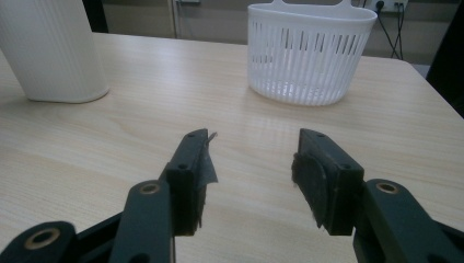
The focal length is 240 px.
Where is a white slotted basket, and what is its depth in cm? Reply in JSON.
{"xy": [308, 37], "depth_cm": 22.9}
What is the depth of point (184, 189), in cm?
7.2
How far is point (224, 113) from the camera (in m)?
0.264
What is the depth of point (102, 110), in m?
0.265
